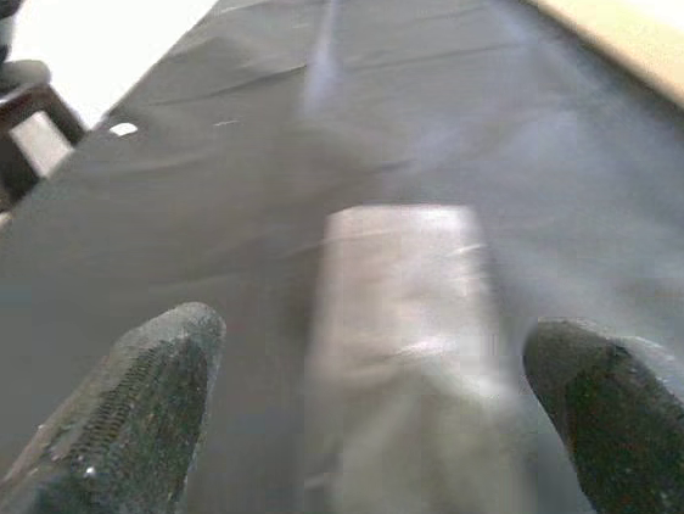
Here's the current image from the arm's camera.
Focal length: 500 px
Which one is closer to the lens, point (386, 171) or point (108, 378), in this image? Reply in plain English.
I'd say point (108, 378).

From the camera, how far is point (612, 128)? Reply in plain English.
I'd say 274 mm.

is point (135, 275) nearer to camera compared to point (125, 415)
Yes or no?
no

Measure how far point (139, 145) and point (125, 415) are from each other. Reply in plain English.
It's about 334 mm.

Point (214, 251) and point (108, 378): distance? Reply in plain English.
It comes to 186 mm.

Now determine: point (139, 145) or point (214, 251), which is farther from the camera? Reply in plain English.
That would be point (139, 145).

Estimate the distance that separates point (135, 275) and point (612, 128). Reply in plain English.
I get 268 mm.

